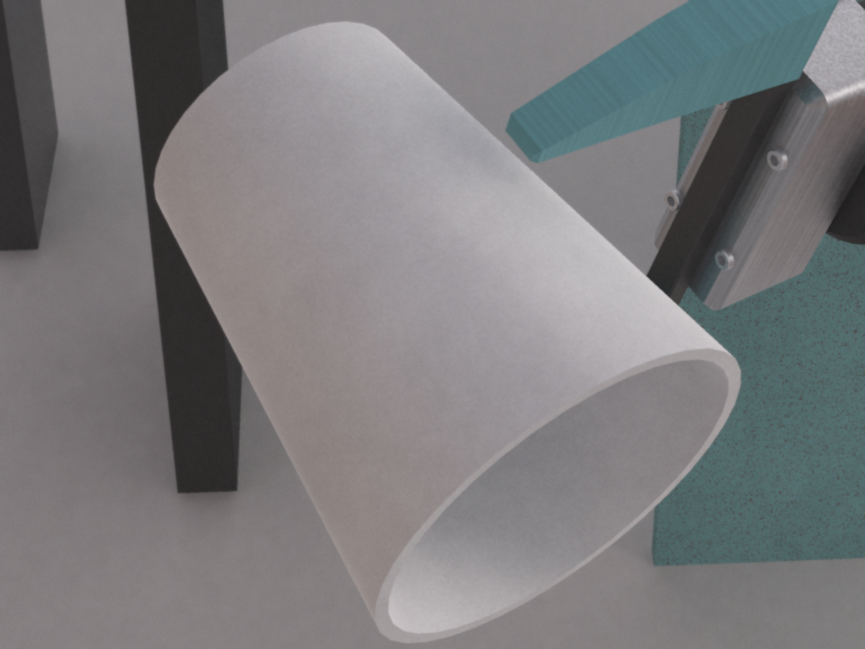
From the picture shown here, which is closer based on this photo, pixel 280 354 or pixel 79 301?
pixel 280 354

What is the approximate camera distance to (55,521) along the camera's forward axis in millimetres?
2037

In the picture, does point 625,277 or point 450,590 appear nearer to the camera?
point 625,277

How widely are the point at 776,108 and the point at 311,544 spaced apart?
157.9cm

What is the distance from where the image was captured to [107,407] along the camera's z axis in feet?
7.122

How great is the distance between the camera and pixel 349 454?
39.9 cm

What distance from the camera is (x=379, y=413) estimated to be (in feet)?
1.293

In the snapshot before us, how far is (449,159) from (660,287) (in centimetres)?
10.3

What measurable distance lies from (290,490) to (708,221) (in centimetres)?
160.6

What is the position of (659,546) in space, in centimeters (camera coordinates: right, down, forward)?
(20.4, 20.0, 196.5)

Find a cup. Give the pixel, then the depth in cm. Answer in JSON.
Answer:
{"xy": [431, 330], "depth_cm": 39.4}

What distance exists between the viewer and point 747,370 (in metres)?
1.848

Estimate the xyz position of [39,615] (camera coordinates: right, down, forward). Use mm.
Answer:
(-349, 258, 1937)

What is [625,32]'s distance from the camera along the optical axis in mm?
2764

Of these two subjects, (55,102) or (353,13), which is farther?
(353,13)

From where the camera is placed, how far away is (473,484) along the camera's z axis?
0.460 metres

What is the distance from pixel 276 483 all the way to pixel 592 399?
1635mm

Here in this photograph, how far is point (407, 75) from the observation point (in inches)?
17.22
